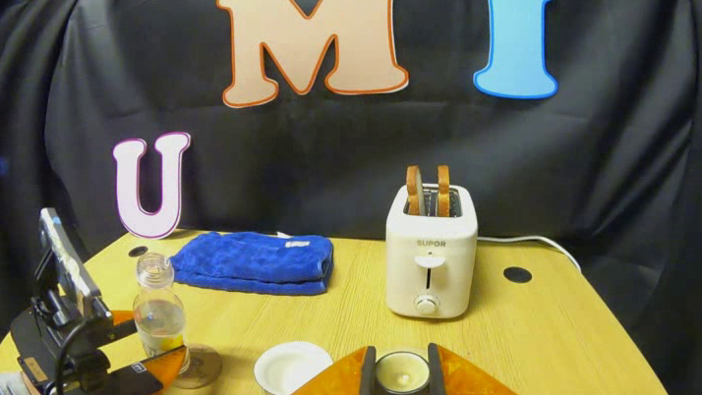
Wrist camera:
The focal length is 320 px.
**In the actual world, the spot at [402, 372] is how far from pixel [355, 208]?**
59.3 cm

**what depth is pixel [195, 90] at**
69.0 cm

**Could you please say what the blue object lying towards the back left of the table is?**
A folded towel or cloth

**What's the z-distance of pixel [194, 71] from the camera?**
66.8 cm

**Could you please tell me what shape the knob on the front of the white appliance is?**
Round

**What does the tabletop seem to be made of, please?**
Light-coloured wood

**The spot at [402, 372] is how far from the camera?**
12.1 cm

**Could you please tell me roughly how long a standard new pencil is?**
A standard new pencil is about 19 centimetres long.

